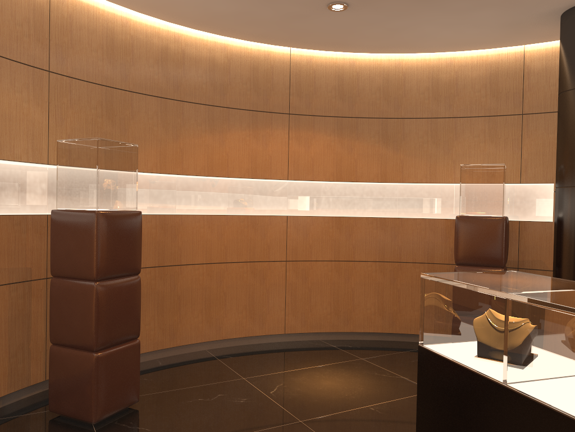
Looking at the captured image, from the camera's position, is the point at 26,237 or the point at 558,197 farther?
the point at 558,197

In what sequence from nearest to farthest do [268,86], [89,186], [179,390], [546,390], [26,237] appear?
[546,390], [89,186], [26,237], [179,390], [268,86]

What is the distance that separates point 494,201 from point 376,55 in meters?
2.20

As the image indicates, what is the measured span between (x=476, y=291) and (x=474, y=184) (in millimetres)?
2907

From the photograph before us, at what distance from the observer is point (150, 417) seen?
3.62 metres

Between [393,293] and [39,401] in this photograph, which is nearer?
[39,401]

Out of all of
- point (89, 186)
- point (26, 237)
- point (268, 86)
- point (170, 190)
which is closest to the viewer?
point (89, 186)

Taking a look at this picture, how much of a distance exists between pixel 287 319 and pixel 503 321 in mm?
3835

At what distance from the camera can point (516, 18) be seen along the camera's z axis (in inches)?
179

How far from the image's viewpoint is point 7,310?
3.71 m

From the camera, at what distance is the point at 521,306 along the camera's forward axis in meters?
1.94

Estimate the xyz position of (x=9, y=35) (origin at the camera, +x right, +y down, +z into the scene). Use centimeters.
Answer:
(-205, -133, 368)

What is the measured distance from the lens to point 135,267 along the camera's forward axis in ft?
12.2

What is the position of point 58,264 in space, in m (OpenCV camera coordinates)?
(-1.63, 0.35, 3.54)

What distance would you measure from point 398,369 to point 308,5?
3.47m

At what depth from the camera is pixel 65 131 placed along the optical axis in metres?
4.15

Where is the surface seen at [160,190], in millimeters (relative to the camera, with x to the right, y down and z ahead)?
(-1253, -247, 4927)

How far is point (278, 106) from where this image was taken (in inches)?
220

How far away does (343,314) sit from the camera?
19.0 feet

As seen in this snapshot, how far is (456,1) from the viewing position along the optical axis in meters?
4.22

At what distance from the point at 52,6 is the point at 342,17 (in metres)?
2.48

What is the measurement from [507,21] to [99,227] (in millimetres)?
4009
